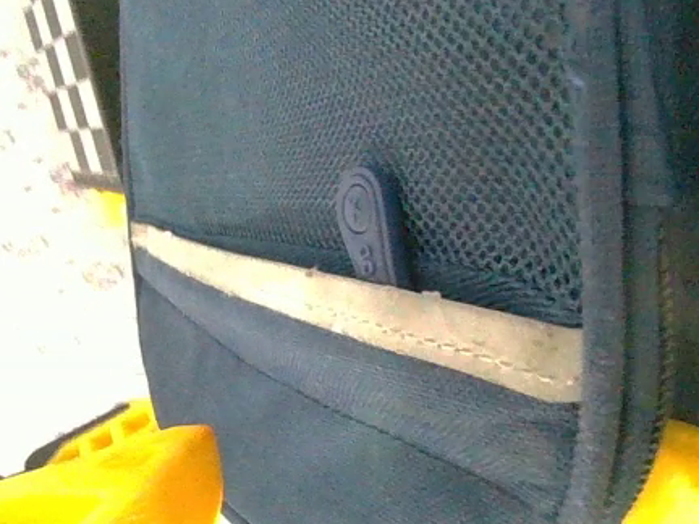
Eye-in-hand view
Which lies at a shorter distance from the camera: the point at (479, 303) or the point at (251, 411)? the point at (479, 303)
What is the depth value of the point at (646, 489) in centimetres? 7.9 cm
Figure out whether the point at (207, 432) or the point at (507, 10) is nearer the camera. the point at (507, 10)
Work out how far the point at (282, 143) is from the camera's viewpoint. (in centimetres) 13.0 cm
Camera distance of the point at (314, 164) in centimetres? 11.9 cm
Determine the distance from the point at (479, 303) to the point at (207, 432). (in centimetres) 4.3 cm
